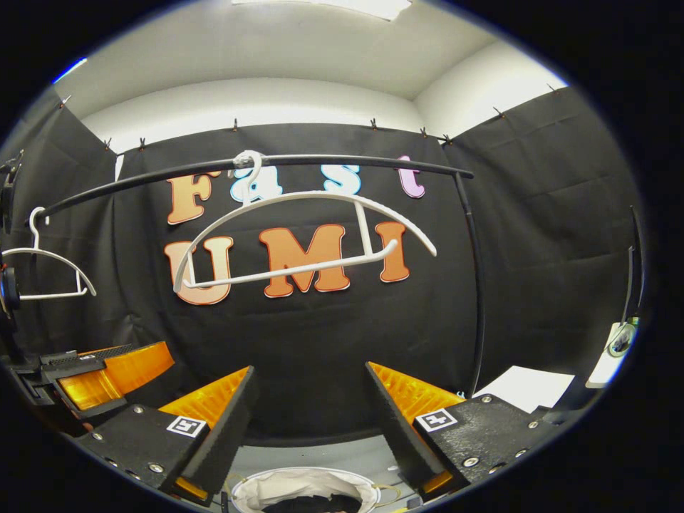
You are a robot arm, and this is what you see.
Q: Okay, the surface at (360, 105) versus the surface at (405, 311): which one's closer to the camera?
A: surface at (405, 311)
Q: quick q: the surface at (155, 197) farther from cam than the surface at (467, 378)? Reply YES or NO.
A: NO
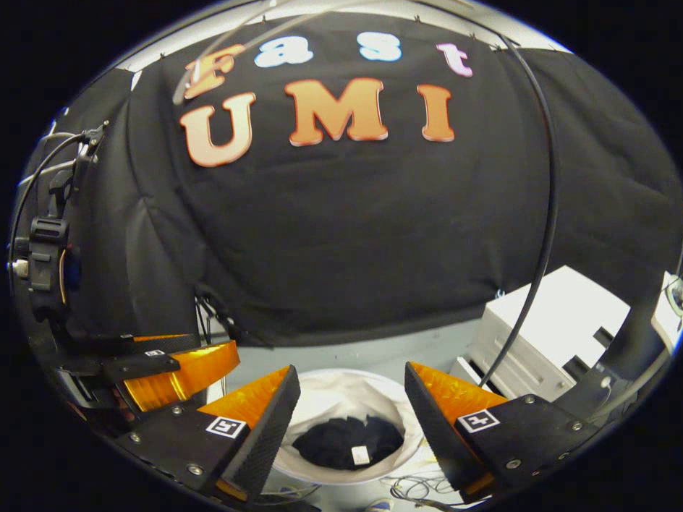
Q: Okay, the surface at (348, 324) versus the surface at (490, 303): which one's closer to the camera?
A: surface at (490, 303)
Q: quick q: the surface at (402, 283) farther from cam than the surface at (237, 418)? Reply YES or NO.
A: YES
